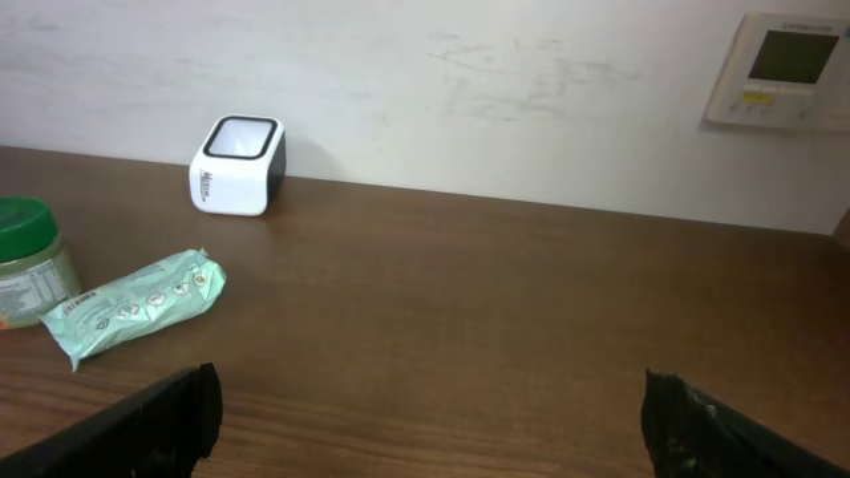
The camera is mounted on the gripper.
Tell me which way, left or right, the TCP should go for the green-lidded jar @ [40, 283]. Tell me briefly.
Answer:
Left, as far as I can tell.
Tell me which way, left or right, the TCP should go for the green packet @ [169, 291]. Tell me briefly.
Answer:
Left, as far as I can tell.
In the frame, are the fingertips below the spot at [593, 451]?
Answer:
No.
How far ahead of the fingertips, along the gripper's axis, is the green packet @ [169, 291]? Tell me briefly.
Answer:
21.3 centimeters in the pointing direction.
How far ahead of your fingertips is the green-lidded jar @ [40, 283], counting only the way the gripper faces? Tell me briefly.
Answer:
20.4 centimeters along the approach axis.
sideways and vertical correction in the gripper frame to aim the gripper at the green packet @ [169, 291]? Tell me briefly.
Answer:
Move 19.8 centimeters to the left and 10.5 centimeters down.
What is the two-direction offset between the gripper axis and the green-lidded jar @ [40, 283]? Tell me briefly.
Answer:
You'd move 28.8 centimeters to the left and 9.4 centimeters down.
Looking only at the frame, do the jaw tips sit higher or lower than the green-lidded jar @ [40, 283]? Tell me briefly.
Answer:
The jaw tips are lower in the frame.
